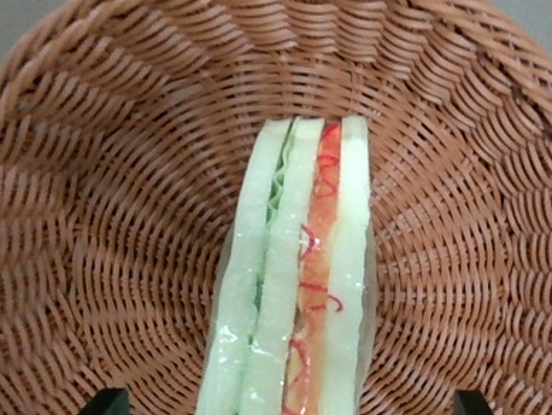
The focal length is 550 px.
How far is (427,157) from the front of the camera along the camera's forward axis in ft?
0.828

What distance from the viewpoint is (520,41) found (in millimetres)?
201

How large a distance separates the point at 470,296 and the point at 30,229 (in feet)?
0.678

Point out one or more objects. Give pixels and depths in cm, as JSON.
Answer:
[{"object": "basket", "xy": [63, 216], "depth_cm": 27.4}]

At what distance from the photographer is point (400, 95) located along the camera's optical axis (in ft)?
0.827

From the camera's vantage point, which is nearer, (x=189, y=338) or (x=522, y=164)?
(x=522, y=164)

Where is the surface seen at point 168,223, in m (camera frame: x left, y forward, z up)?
(0.051, 0.271, -0.008)

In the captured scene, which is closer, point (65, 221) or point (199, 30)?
point (199, 30)

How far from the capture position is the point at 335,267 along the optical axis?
0.192 metres

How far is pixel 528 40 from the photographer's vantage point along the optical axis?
0.201 meters

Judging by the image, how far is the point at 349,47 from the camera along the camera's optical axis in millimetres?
243

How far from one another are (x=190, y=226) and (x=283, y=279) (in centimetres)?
9.0

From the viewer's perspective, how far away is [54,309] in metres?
0.278

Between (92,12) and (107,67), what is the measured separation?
27 mm

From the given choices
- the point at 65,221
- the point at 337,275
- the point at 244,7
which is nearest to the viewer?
the point at 337,275

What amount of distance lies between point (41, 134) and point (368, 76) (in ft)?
0.470

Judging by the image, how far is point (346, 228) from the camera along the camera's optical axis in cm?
19.9

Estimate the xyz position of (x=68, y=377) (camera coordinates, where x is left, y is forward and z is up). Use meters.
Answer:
(0.100, 0.279, -0.083)
